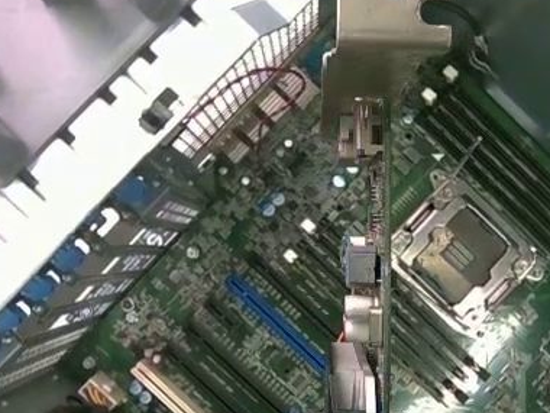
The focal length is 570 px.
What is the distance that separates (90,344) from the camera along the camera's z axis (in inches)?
15.08

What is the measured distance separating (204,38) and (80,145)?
20.8cm

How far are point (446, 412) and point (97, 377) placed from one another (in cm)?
23.0

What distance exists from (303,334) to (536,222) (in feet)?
0.566

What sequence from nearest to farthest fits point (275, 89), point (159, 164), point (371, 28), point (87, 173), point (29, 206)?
1. point (371, 28)
2. point (87, 173)
3. point (159, 164)
4. point (275, 89)
5. point (29, 206)

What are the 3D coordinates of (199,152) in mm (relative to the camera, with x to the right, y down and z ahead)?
(-44, -31, 350)

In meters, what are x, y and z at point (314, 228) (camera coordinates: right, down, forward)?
(0.026, 0.014, 0.374)

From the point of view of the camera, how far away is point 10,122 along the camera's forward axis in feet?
1.350

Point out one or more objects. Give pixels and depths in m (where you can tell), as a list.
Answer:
- gpu (368, 329)
- motherboard (547, 329): 0.362 m

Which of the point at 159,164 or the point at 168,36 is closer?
the point at 159,164

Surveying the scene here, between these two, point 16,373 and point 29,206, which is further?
point 29,206

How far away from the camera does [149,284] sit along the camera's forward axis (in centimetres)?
38.3

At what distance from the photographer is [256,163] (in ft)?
1.249

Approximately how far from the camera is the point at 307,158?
1.251ft

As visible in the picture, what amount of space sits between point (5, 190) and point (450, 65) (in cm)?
31.2

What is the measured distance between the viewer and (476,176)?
1.218 ft

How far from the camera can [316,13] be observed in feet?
1.071

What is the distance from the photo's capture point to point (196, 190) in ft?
1.139
